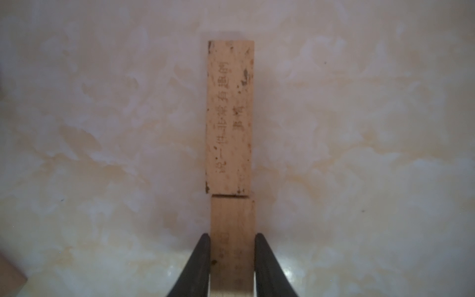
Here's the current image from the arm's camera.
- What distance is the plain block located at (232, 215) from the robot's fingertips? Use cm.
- 2 centimetres.
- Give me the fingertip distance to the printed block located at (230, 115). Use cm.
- 7 centimetres.
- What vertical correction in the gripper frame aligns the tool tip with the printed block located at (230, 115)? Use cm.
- Up by 6 centimetres.
